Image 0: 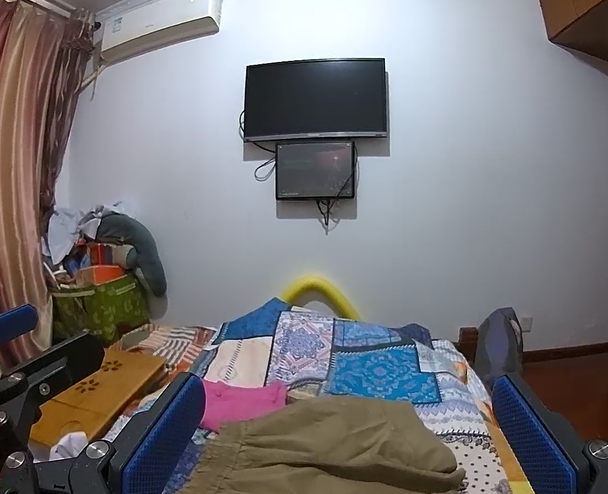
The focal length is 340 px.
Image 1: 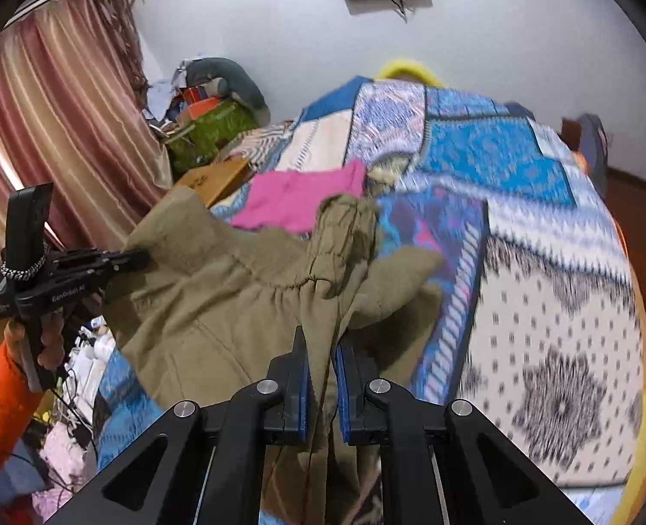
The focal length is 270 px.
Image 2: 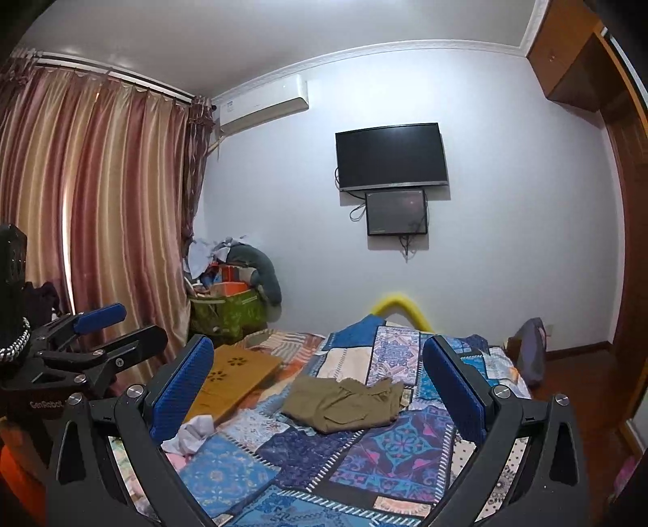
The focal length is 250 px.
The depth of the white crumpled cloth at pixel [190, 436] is 0.45 m.
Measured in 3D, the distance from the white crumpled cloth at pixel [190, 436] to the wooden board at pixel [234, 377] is 0.38 m.
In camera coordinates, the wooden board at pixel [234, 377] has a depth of 0.83 m.
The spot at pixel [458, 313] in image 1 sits 0.19 m from the camera.
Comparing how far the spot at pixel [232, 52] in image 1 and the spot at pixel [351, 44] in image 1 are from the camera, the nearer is the spot at pixel [351, 44] in image 1.
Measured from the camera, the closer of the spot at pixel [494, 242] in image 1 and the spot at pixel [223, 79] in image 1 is the spot at pixel [494, 242] in image 1.
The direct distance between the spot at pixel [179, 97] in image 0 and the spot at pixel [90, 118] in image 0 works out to 0.75 m.
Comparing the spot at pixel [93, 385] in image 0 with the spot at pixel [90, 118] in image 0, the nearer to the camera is the spot at pixel [93, 385] in image 0.
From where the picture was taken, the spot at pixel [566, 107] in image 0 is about 1.48 m away.
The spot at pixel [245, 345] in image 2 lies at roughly 1.24 m from the camera.
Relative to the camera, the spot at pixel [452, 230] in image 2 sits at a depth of 1.46 m.
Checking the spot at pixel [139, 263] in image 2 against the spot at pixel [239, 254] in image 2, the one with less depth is the spot at pixel [139, 263] in image 2.
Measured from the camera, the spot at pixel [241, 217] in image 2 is 2.06 m away.
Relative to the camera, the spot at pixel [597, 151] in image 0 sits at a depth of 1.47 m.
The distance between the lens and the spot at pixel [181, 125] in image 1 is 1.28 m.
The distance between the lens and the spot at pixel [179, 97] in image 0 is 1.82 m.
